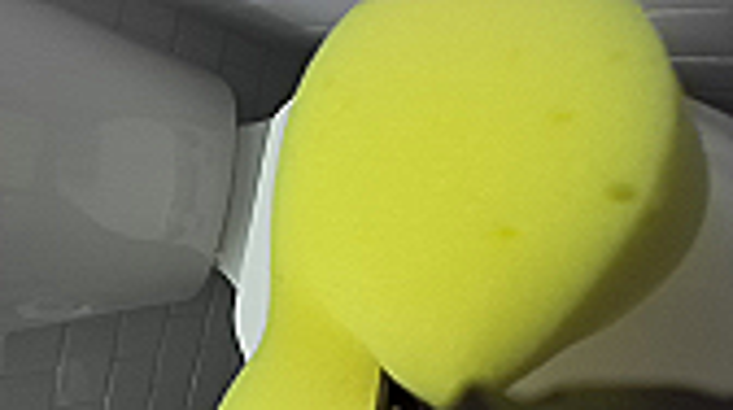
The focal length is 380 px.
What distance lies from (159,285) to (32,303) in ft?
0.437

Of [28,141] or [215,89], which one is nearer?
[28,141]

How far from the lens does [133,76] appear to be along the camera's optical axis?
44.1 centimetres

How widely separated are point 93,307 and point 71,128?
0.744 ft

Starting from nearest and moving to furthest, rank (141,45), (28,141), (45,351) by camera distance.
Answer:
1. (28,141)
2. (141,45)
3. (45,351)

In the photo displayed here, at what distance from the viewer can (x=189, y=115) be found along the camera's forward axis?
0.481 metres

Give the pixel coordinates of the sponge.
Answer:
(469, 198)

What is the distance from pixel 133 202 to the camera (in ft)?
1.465

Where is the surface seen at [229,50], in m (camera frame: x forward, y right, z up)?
(0.640, -0.214, 0.267)

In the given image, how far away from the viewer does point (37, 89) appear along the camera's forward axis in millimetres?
368

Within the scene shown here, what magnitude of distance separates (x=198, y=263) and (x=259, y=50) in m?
0.387

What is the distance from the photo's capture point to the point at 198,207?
0.503 meters

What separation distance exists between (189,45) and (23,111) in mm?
297

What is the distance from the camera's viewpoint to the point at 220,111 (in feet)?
1.667

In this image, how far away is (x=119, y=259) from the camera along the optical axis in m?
0.461

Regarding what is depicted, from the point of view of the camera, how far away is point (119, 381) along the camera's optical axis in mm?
725

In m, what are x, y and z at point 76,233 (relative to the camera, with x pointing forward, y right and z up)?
(0.414, -0.306, -0.027)

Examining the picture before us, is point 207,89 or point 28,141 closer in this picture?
point 28,141
